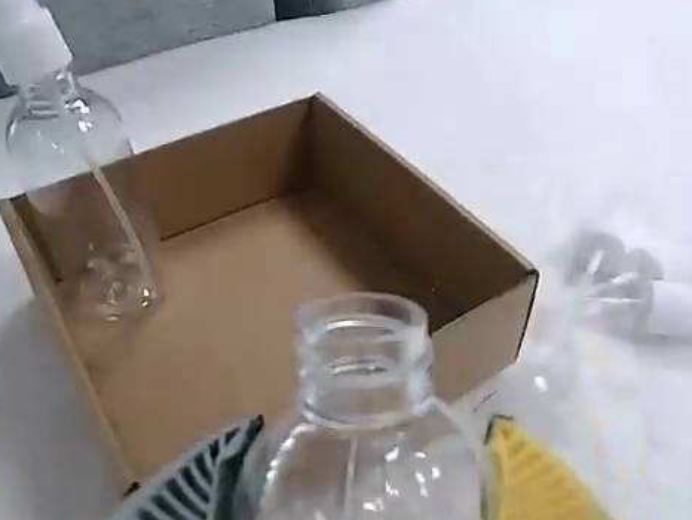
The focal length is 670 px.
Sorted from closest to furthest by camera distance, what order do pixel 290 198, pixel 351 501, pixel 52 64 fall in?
pixel 351 501 → pixel 52 64 → pixel 290 198

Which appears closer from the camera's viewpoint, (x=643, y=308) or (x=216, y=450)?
(x=216, y=450)

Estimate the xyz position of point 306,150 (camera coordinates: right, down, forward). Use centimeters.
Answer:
(-2.0, -5.6, 34.6)

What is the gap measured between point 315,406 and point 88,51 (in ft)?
1.226

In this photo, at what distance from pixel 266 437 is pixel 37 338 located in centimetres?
19.6

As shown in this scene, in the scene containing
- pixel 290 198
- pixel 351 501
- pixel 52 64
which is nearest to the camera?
pixel 351 501

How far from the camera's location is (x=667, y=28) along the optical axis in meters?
0.500

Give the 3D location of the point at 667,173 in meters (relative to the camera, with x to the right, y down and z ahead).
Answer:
(0.178, -0.048, 0.378)

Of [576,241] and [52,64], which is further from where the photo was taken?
[576,241]

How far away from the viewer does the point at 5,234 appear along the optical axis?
33.9cm

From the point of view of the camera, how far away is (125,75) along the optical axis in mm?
440

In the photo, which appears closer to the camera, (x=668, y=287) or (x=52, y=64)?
(x=52, y=64)

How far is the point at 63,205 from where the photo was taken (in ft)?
0.838

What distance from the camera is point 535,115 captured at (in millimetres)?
420

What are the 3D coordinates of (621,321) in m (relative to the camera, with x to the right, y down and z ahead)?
(0.123, 0.028, 0.300)

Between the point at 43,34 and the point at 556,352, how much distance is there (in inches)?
8.98

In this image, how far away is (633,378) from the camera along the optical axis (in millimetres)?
278

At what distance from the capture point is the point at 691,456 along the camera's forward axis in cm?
25.1

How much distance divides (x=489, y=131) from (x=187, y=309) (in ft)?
0.705

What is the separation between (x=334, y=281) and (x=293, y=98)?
16.5cm

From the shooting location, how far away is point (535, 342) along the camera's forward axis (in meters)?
0.292

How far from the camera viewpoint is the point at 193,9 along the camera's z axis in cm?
45.4

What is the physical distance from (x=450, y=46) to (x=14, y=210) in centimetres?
32.1
